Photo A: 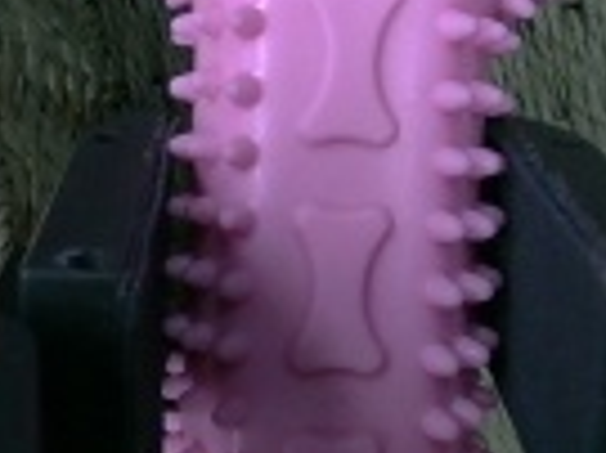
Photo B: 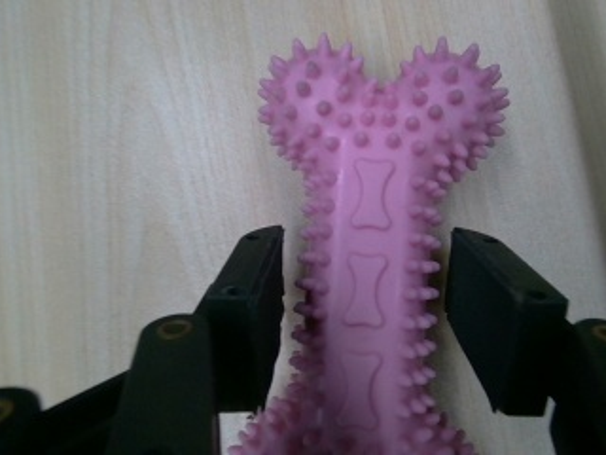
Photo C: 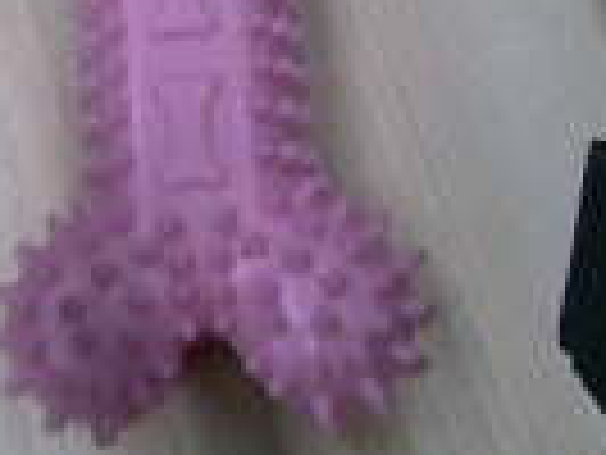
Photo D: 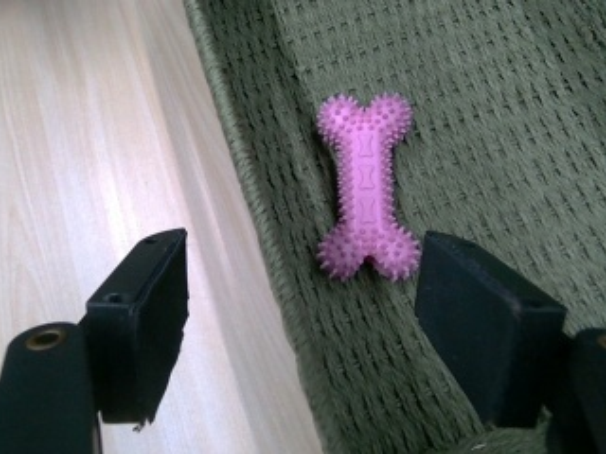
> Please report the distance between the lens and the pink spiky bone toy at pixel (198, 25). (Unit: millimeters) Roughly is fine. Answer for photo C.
Estimated at 134 mm.
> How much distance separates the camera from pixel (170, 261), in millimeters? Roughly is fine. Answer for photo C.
It's about 128 mm away.
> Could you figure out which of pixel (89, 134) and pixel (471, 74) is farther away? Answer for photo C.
Pixel (471, 74), by depth.
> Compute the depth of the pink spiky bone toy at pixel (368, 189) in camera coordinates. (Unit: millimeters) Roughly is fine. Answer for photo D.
Maybe 250 mm.
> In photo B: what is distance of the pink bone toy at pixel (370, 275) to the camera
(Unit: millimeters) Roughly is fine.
Roughly 76 mm from the viewpoint.
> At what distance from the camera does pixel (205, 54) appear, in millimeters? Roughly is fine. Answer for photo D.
172 mm, roughly.
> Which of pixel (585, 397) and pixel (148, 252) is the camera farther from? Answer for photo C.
That would be pixel (585, 397).
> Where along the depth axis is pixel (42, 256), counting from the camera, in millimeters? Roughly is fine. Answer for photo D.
Looks like 272 mm.
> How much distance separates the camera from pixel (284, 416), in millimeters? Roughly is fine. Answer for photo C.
153 mm.
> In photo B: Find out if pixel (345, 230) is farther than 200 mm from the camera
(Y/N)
N
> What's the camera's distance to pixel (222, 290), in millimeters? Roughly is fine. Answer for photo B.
I'd say 71 mm.
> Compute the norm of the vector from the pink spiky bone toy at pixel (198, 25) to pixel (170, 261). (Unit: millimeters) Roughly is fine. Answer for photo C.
~33 mm
